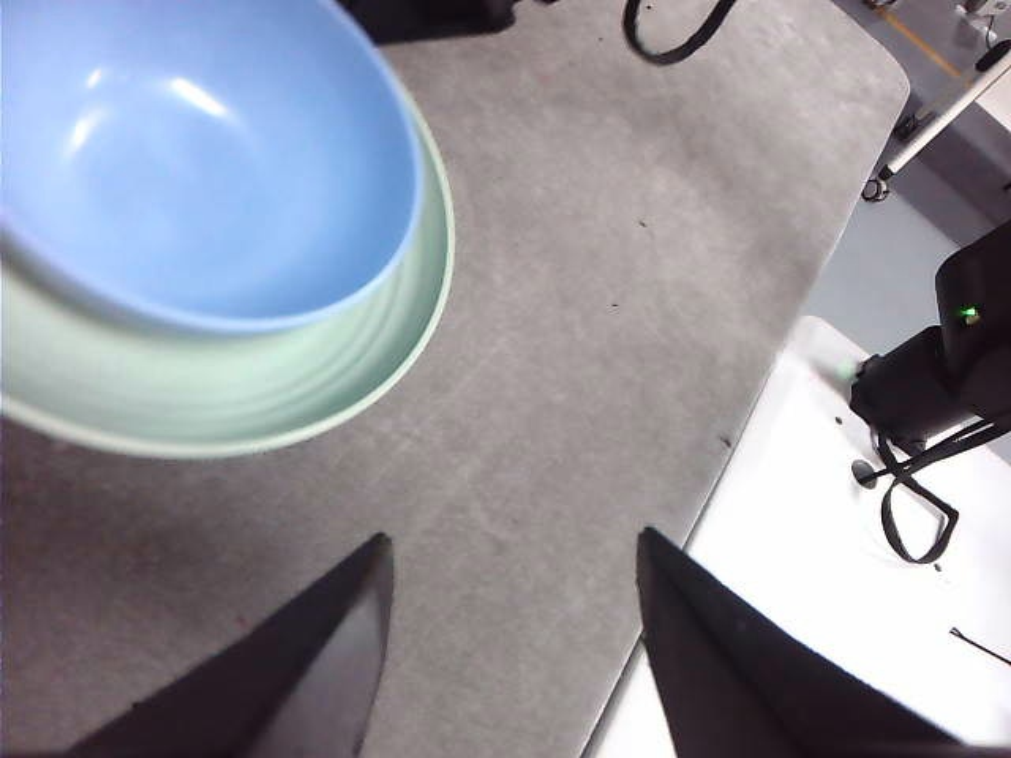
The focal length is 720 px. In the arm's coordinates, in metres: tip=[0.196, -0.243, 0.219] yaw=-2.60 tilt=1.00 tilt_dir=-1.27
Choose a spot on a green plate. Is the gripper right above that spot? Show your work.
Green plate: pixel (89, 379)
Spot straight below the gripper: (346, 728)
Offset right in the image ≈ -0.107 m
Offset up in the image ≈ 0.090 m
Image right, in the arm's axes = (cos(yaw), sin(yaw)) = (cos(-2.60), sin(-2.60)) = (-0.857, -0.516)
Image up, in the arm's axes = (-sin(yaw), cos(yaw)) = (0.516, -0.857)
Move = offset right × image right + offset up × image up = -0.107 × (-0.857, -0.516) + 0.090 × (0.516, -0.857) = (0.138, -0.022) m
New position = tip + move = (0.196, -0.243) + (0.138, -0.022) = (0.334, -0.265) m
Distance to move = √(0.138² + (-0.022)²) = 0.140 m
Lined up (within 0.02 m)? 0.140 ≥ 0.02, so no
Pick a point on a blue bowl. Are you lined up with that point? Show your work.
Blue bowl: pixel (212, 158)
Spot straight below the gripper: (346, 728)
Offset right in the image ≈ -0.089 m
Offset up in the image ≈ 0.182 m
Image right, in the arm's axes = (cos(yaw), sin(yaw)) = (cos(-2.60), sin(-2.60)) = (-0.857, -0.516)
Image up, in the arm's axes = (-sin(yaw), cos(yaw)) = (0.516, -0.857)
Move = offset right × image right + offset up × image up = -0.089 × (-0.857, -0.516) + 0.182 × (0.516, -0.857) = (0.170, -0.110) m
New position = tip + move = (0.196, -0.243) + (0.170, -0.110) = (0.366, -0.353) m
Distance to move = √(0.170² + (-0.110)²) = 0.202 m
Lined up (within 0.02 m)? 0.202 ≥ 0.02, so no
